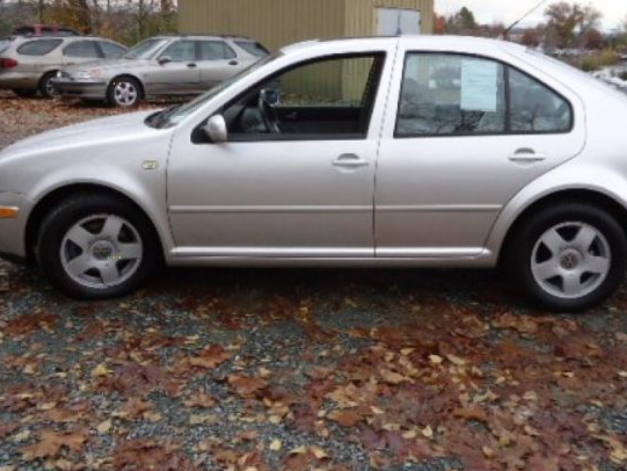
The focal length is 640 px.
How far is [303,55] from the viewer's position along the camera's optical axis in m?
3.82

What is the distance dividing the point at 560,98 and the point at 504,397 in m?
1.77

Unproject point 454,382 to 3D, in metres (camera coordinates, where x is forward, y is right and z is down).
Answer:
(3.20, 0.71, 0.73)

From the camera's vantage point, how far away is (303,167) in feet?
11.9

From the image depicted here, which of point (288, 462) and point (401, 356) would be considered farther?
point (401, 356)

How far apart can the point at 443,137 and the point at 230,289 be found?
170 cm

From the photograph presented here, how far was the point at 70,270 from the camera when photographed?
3953mm

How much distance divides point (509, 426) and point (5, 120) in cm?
1173

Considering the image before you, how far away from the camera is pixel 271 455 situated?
2.71m

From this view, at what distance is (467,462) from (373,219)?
1483 millimetres

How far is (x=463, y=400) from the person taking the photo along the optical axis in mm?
3054

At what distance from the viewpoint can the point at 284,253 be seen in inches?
150

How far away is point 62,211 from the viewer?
151 inches

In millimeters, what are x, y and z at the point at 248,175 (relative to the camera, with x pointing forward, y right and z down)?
(3667, -372, -347)

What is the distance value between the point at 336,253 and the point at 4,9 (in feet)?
74.6

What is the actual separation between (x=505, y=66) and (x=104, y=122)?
8.76ft

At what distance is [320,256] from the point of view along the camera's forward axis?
12.5ft

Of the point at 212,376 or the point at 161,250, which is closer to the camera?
the point at 212,376

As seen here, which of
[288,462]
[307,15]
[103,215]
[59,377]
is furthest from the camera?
[307,15]

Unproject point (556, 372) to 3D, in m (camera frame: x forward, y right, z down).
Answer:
(3.26, 1.25, 0.70)

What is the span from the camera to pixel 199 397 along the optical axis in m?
3.11

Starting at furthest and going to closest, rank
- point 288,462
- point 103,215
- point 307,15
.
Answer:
point 307,15 > point 103,215 > point 288,462

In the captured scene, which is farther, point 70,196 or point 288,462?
point 70,196
